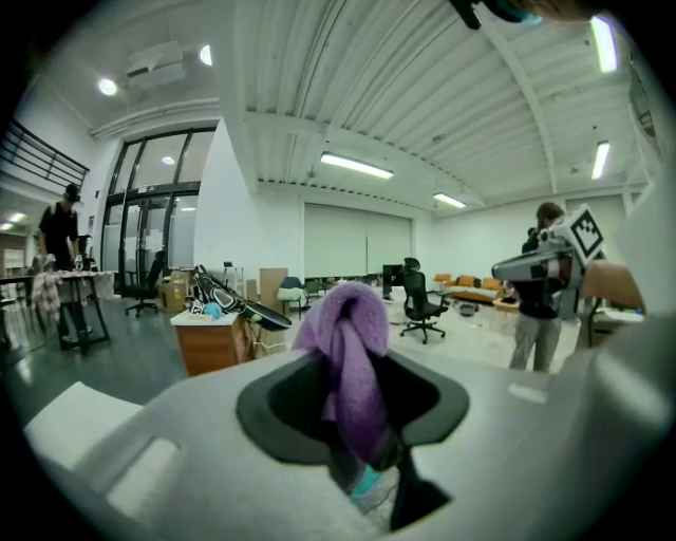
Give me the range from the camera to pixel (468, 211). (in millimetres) 4008
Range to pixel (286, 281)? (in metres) 3.199
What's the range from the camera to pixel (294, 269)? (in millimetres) 3472
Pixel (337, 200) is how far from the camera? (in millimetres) 3824
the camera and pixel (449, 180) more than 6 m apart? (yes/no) No
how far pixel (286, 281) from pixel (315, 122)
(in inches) 110.4
